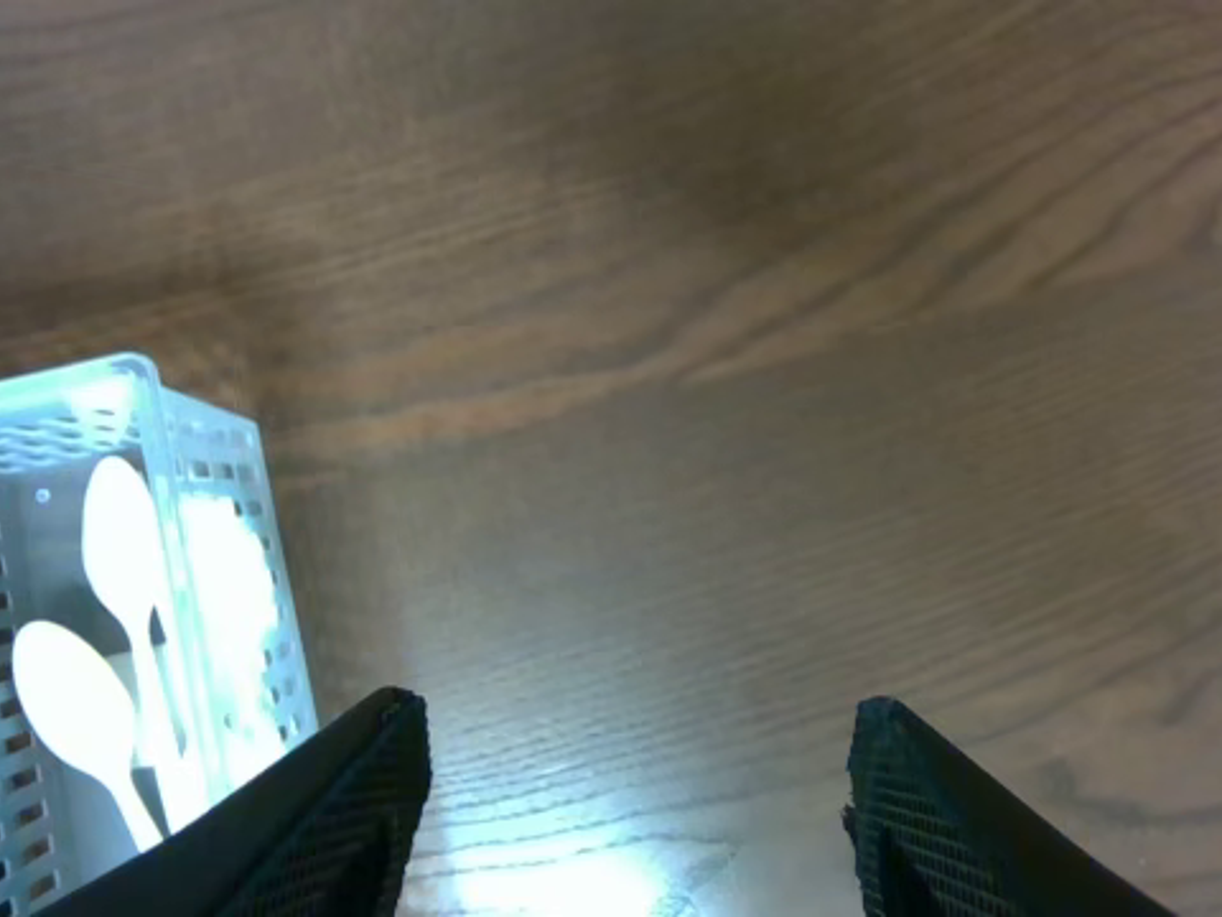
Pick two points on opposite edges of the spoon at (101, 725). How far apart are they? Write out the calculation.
Physical size ≈ 3.2 cm
Endpoints: (61, 757), (131, 702)
Size in pixels = √((131 − 61)² + (757 − 702)²) = 89 px
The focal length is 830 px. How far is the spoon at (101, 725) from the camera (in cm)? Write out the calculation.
Depth = focal length × physical size ÷ size in pixels = 830 × 3.2 ÷ 89 = 29.8 cm
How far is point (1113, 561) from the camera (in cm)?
32.7
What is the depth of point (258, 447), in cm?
32.7
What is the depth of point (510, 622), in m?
0.327
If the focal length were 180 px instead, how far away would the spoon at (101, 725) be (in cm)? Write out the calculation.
Depth = focal length × physical size ÷ size in pixels = 180 × 3.2 ÷ 89 = 6.5 cm
